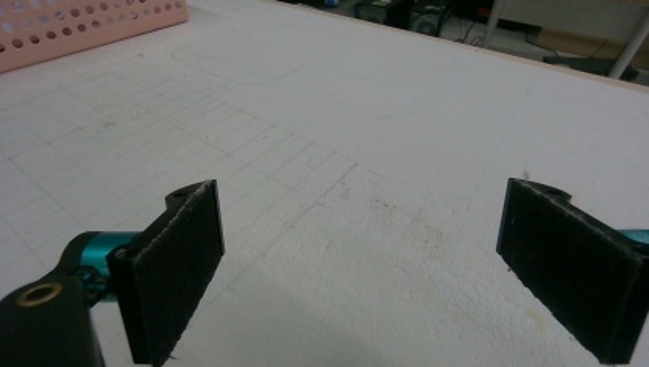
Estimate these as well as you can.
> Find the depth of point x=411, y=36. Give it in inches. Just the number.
16.9
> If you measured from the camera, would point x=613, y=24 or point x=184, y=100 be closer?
point x=184, y=100
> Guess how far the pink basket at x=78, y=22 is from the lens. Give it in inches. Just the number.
14.3
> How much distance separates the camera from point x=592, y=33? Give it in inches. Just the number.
59.7
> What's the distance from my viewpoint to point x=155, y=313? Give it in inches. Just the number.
2.5
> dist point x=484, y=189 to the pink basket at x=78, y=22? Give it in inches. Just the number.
17.1
